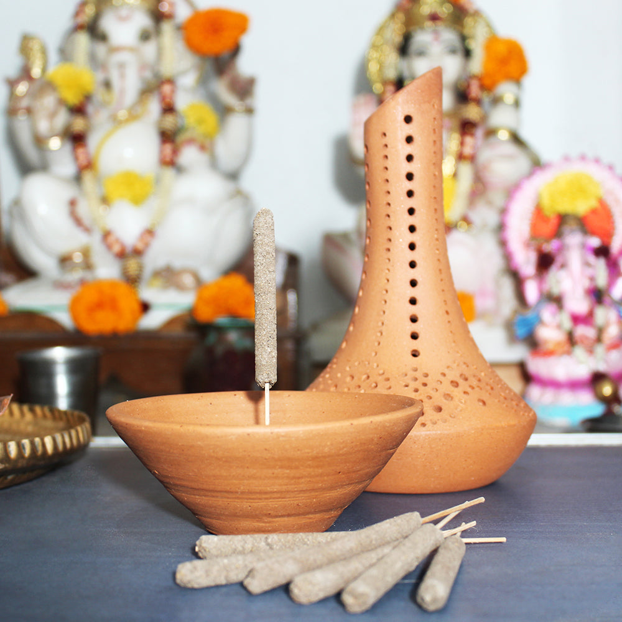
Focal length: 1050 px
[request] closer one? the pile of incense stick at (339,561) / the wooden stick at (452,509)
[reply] the pile of incense stick
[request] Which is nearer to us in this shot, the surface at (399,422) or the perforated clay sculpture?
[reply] the surface at (399,422)
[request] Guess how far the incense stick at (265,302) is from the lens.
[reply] 43.9 cm
